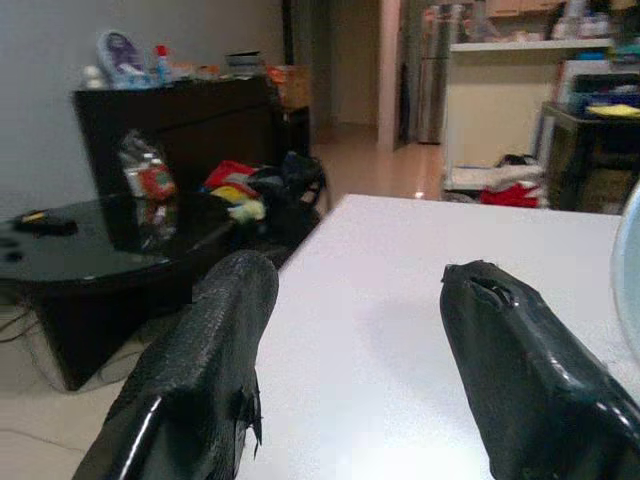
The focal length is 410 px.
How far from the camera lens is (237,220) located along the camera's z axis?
119.2 centimetres

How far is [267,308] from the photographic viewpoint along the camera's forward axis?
0.097m

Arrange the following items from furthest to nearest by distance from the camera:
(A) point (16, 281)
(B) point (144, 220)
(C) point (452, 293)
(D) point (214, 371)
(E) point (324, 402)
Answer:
(B) point (144, 220) → (A) point (16, 281) → (E) point (324, 402) → (C) point (452, 293) → (D) point (214, 371)

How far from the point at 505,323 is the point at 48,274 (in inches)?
42.81

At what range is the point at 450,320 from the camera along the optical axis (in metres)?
0.096

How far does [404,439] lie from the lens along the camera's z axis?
0.846 ft

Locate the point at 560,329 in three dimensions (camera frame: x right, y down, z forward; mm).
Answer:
(40, 15, 68)

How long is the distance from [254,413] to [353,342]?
267 millimetres

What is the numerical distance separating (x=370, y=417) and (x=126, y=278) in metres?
0.829

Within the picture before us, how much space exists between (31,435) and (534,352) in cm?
120.1

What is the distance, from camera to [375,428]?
0.874ft

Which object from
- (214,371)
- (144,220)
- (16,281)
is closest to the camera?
(214,371)

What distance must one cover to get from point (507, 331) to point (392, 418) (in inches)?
8.97

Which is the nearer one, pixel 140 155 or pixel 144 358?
pixel 144 358

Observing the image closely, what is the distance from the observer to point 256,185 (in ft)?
3.974

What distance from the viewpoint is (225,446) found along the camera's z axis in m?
0.069

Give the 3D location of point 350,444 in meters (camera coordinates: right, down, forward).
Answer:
(0.017, 0.129, 0.256)

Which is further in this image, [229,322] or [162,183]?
[162,183]

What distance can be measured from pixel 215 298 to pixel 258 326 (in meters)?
0.018

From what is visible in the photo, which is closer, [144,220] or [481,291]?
[481,291]

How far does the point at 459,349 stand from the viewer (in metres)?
0.091

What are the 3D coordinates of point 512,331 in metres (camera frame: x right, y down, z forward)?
(0.032, 0.016, 0.069)

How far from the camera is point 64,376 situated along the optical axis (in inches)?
40.59
